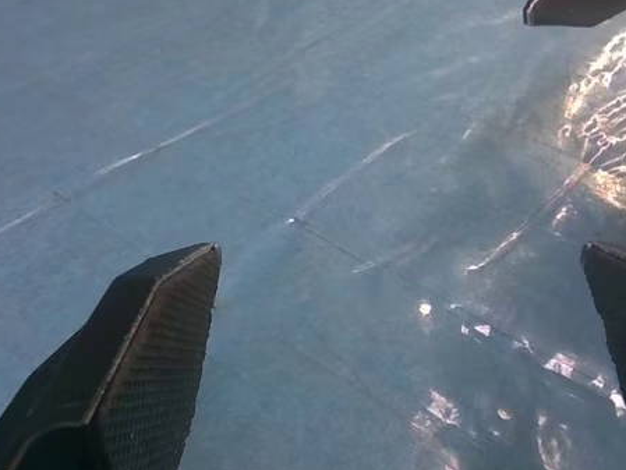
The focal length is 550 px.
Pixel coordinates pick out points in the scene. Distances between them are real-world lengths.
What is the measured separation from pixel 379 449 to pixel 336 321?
36mm

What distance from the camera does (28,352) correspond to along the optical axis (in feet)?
0.47

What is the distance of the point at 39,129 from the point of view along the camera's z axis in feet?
0.68

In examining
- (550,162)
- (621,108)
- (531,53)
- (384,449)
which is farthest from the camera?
(531,53)

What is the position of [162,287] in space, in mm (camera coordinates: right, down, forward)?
(-21, 7, 78)

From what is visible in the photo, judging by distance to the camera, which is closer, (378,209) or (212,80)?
(378,209)

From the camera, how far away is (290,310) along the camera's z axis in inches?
6.02

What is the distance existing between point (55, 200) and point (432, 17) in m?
0.21

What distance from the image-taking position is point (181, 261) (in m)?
0.09

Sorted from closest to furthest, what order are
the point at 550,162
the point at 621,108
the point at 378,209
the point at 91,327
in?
1. the point at 91,327
2. the point at 378,209
3. the point at 550,162
4. the point at 621,108

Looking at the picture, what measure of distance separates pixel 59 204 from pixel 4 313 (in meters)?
0.04

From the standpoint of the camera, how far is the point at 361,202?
184 mm

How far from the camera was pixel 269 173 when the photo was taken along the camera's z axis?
19.4 centimetres

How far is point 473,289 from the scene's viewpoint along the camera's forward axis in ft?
0.52

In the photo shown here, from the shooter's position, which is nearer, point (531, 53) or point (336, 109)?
point (336, 109)

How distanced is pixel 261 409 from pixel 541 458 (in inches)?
2.59

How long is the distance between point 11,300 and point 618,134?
0.734 feet

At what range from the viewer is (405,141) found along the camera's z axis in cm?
20.9

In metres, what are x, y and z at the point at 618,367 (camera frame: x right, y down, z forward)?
(0.051, 0.022, 0.089)

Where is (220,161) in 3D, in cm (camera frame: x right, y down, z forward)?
(-3.3, -2.7, 19.8)

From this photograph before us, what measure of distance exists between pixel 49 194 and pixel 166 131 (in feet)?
0.16

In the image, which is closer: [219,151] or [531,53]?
[219,151]

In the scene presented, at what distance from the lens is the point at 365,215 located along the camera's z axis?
0.18 meters
